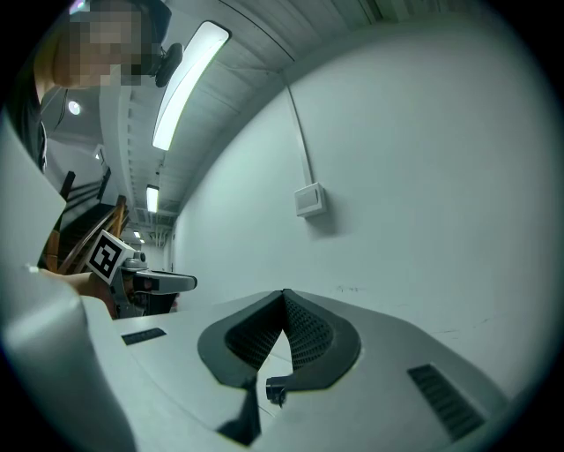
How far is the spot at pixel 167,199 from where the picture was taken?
Depth: 2.467 m.
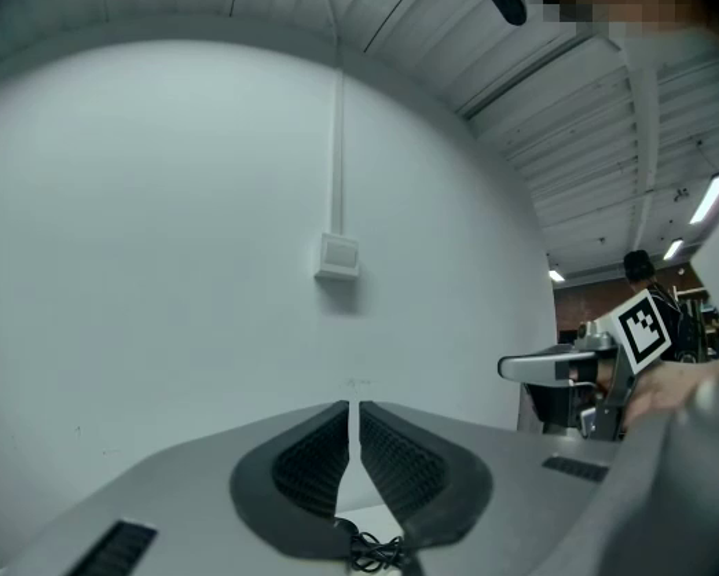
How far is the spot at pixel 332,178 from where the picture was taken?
Depth: 0.488 m.
